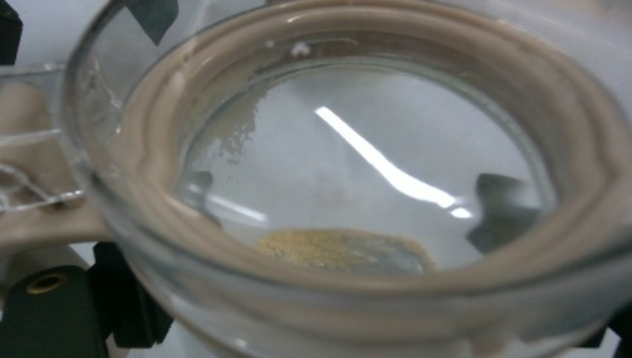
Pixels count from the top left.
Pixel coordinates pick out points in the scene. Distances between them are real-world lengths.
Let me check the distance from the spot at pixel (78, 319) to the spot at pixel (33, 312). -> 0.007 meters
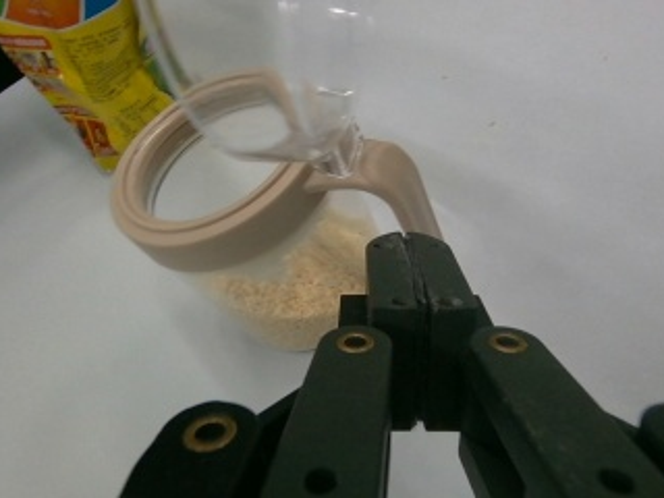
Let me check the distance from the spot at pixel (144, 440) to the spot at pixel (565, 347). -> 0.186 meters
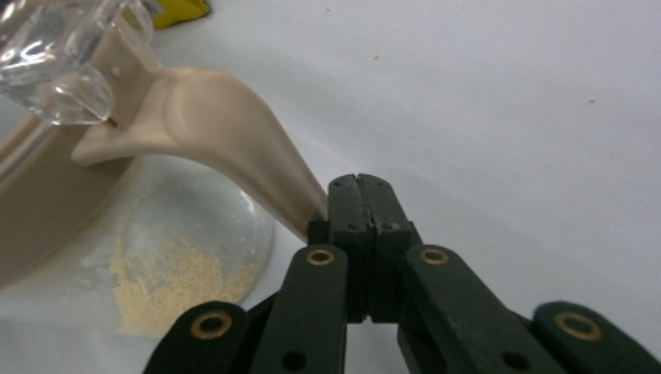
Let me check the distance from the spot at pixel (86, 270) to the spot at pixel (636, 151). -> 0.231 meters
